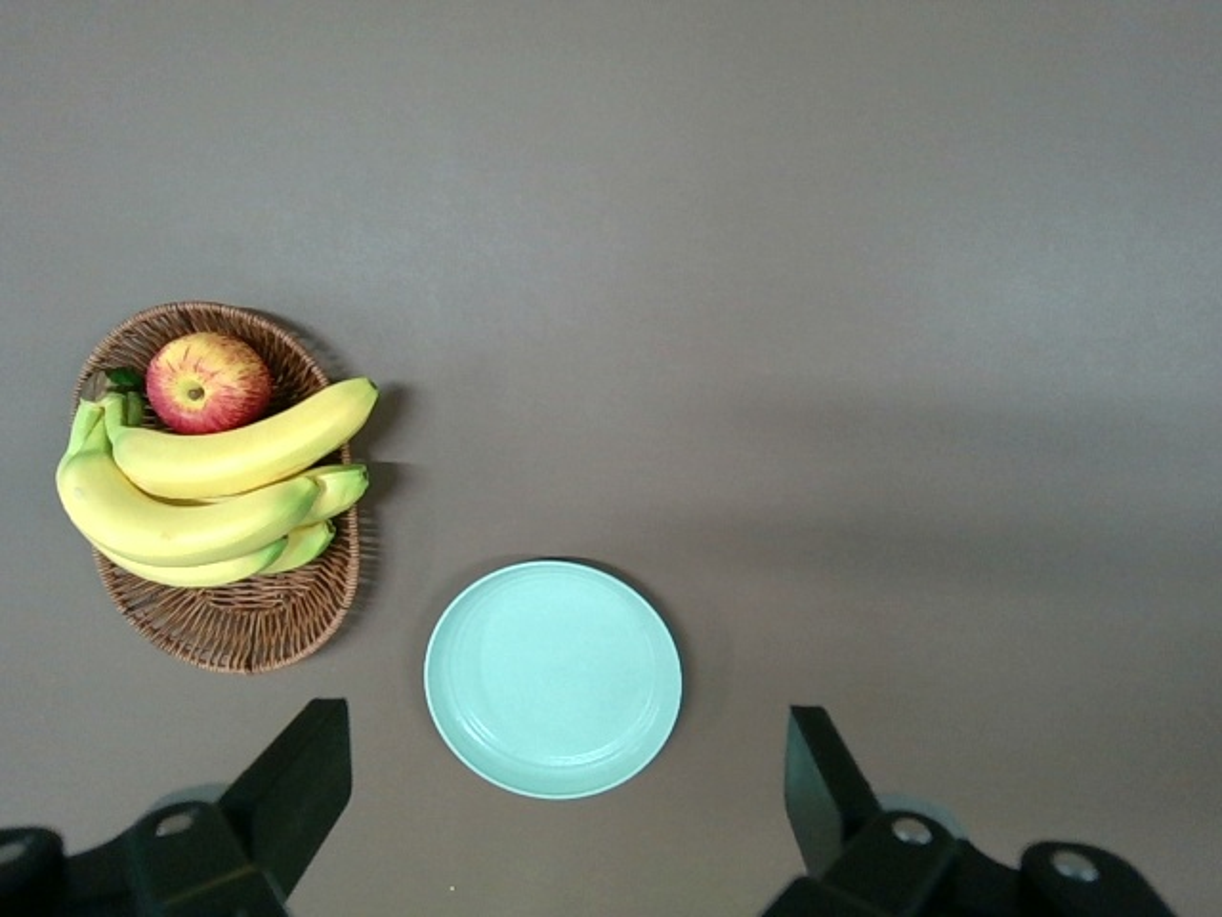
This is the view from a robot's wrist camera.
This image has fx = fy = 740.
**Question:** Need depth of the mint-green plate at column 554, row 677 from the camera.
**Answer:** About 58.9 cm from the camera.

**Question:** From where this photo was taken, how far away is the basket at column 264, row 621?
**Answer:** It's 57.9 cm away.

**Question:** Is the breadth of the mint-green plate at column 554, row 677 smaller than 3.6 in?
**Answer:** No

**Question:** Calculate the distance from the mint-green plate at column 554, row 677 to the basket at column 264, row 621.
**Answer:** They're about 23.2 cm apart.

